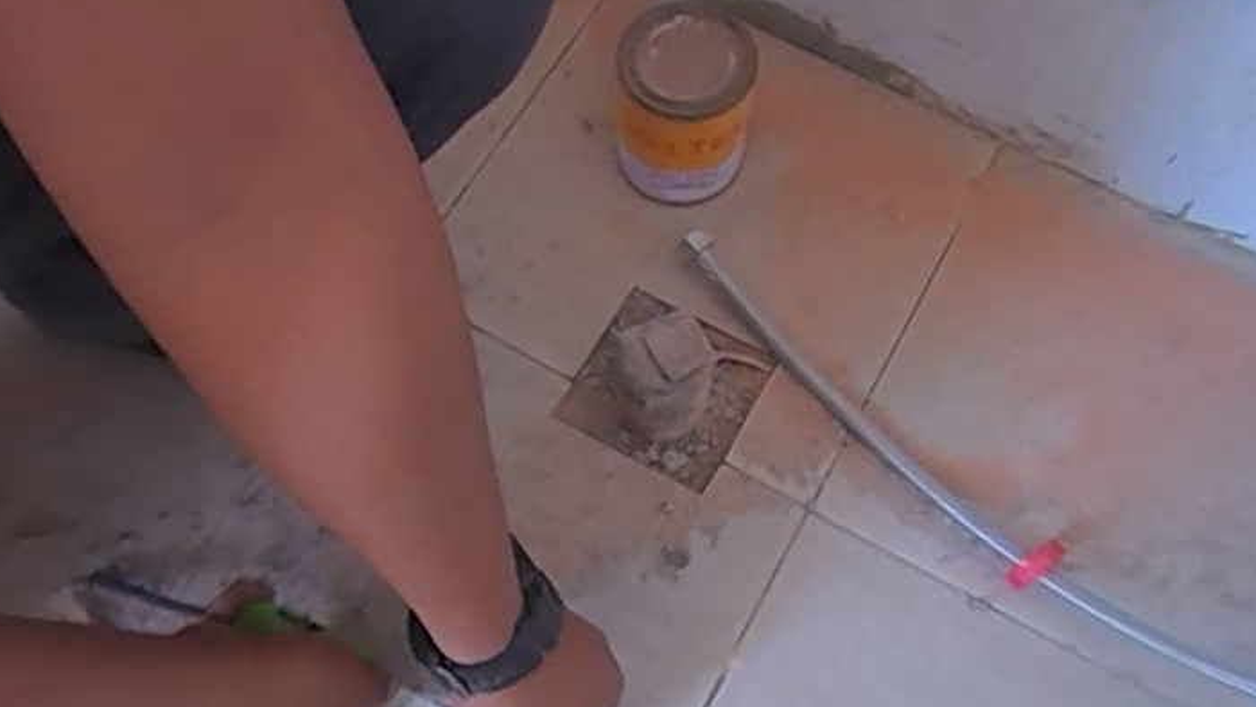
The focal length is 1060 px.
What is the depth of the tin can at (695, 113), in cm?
67.1
